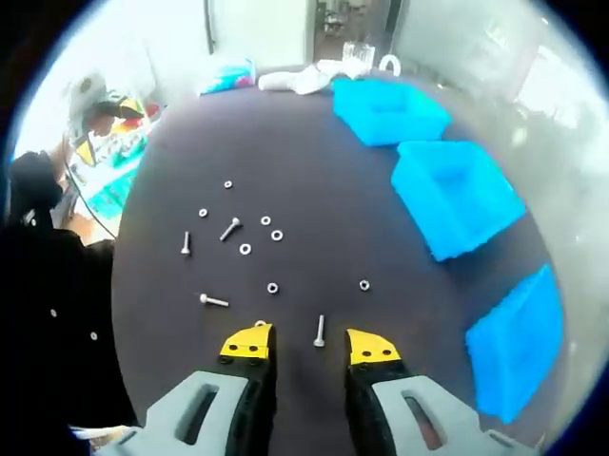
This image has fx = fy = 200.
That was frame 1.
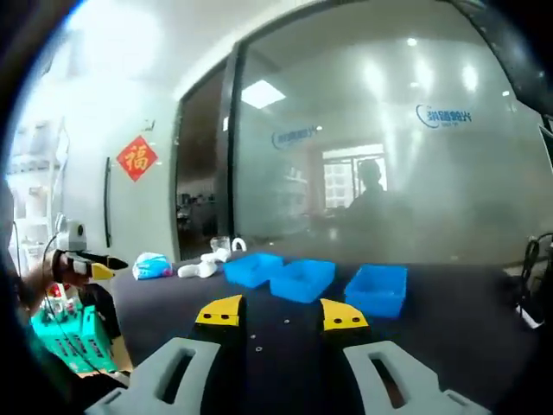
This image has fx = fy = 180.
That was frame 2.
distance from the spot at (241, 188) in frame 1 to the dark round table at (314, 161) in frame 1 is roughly 3.4 inches
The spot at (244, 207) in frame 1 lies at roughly 7.4 inches from the camera.
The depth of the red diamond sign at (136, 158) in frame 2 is 48.2 inches.
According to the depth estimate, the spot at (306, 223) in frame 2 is 29.8 inches from the camera.
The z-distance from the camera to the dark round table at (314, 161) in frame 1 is 8.7 inches.
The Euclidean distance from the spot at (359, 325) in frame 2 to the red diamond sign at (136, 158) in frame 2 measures 75.2 inches.
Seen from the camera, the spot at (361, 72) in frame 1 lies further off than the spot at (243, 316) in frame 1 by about 8.2 inches.
